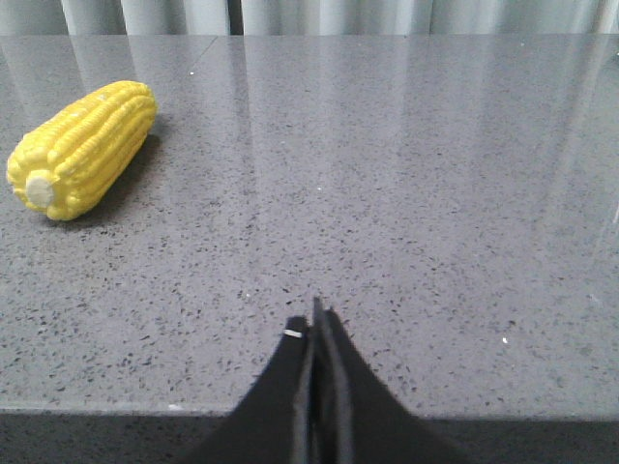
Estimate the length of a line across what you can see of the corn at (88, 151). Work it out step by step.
Actual span ~ 5.2 cm
Opposite edges: (61, 110), (110, 184)
Apparent span = sqrt((110 - 61)**2 + (184 - 110)**2) = 89 px
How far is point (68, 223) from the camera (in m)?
0.275
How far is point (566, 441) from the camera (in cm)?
17.3
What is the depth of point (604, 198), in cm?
29.4
